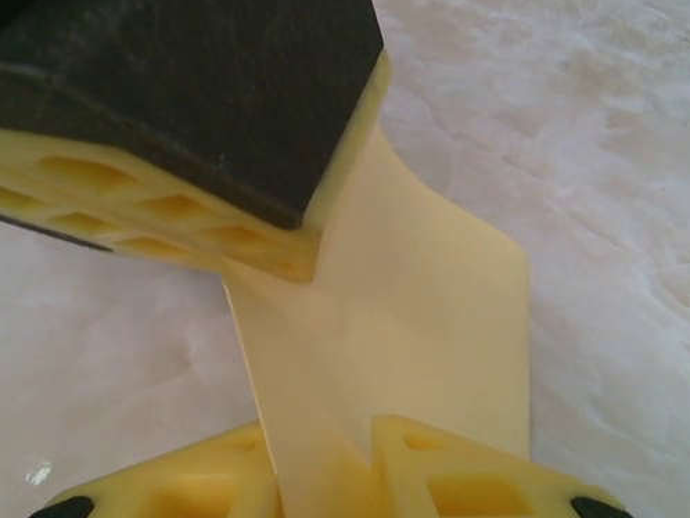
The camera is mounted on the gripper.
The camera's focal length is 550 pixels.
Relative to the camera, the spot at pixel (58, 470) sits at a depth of 4.9 inches.
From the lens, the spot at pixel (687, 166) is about 9.5 inches away.
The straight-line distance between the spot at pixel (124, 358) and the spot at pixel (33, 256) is 1.8 inches.
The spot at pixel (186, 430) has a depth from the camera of 5.3 inches.
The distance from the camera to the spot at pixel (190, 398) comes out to 5.5 inches.
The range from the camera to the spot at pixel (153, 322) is 6.0 inches.
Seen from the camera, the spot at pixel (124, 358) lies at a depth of 5.7 inches.
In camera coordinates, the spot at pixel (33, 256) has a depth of 6.3 inches.
